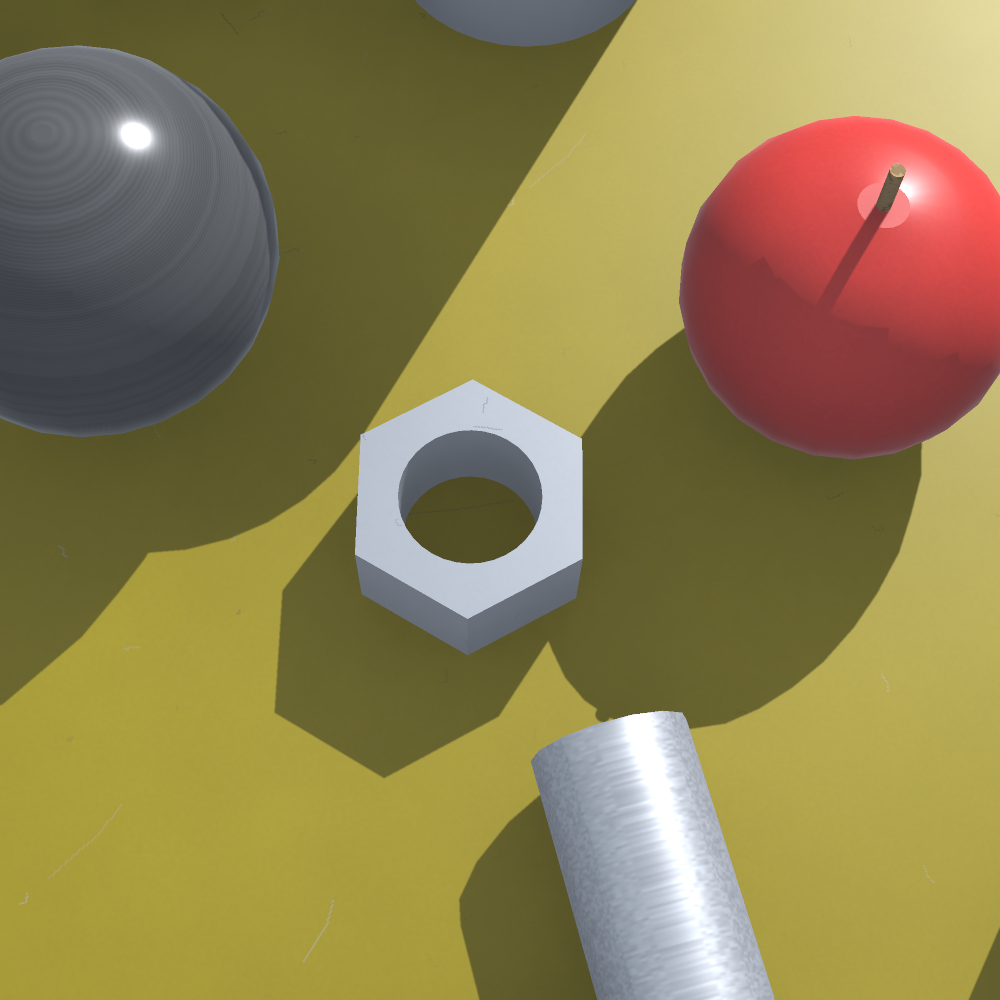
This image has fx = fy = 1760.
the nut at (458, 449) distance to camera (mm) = 313
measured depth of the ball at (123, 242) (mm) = 274
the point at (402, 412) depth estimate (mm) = 329
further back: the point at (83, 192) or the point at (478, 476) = point at (478, 476)
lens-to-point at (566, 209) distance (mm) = 347
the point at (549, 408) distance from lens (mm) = 330
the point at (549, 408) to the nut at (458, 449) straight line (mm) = 25
